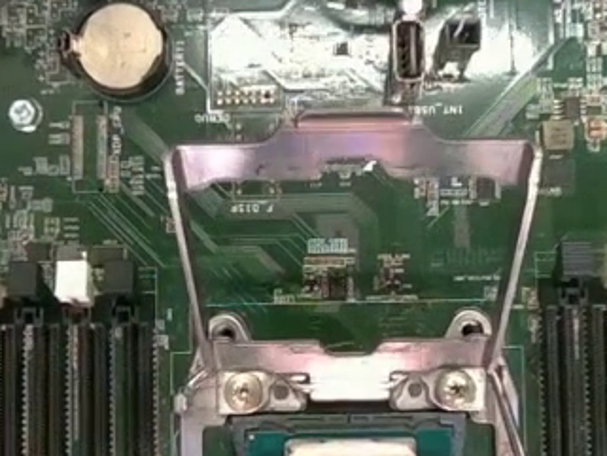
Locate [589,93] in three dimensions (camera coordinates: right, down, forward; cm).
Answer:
(6.6, -3.1, 17.4)

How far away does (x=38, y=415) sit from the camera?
167 millimetres

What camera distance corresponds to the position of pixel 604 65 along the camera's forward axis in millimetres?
174

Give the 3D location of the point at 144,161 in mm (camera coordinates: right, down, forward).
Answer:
(-37, -15, 176)

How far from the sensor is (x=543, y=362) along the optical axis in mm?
166

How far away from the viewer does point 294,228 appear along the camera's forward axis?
173 mm

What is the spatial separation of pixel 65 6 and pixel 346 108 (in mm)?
71

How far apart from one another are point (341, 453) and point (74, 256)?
0.075 meters

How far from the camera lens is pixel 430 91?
6.88 inches

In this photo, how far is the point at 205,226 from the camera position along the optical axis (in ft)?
0.569

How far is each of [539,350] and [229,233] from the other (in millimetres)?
75

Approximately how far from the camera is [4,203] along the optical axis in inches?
6.91

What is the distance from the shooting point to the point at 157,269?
173 mm

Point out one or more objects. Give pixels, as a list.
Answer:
- cpu cover (358, 150)

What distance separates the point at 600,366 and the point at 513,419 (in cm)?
2.3
